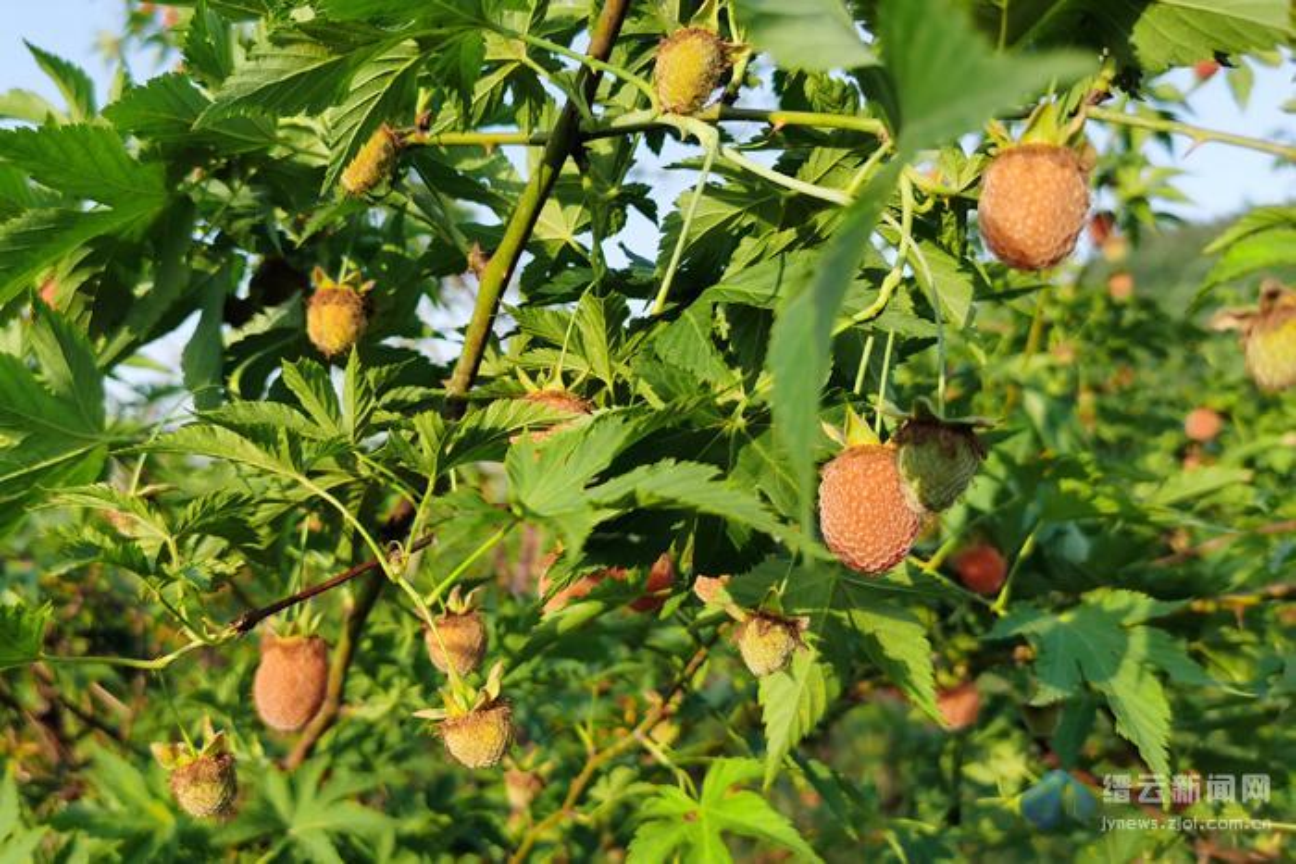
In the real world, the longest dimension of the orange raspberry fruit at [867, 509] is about 2.5 cm.
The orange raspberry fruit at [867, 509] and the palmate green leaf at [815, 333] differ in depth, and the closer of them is the palmate green leaf.
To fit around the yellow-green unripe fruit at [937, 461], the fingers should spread 1.7 cm.
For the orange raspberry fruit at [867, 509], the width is 1.8 cm.
